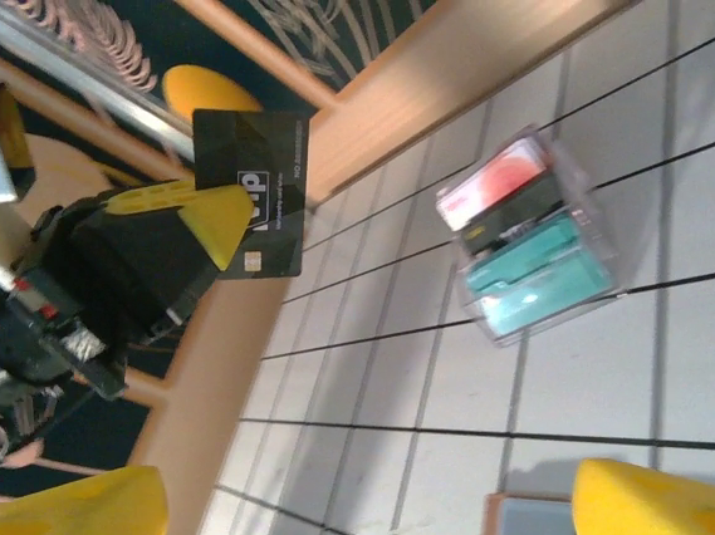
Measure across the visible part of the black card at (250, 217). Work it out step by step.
Actual size: about 8.2 cm
Endpoints: (250, 111), (250, 278)
Size in pixels = 278 - 111 = 167 px
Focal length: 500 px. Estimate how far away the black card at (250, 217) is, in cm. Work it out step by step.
Distance = focal length * actual size / size in pixels = 500 * 8.2 / 167 = 24.6 cm
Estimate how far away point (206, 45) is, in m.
0.689
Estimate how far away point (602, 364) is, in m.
0.319
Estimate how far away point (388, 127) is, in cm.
72.8
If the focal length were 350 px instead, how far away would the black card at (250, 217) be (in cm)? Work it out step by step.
Distance = focal length * actual size / size in pixels = 350 * 8.2 / 167 = 17.2 cm
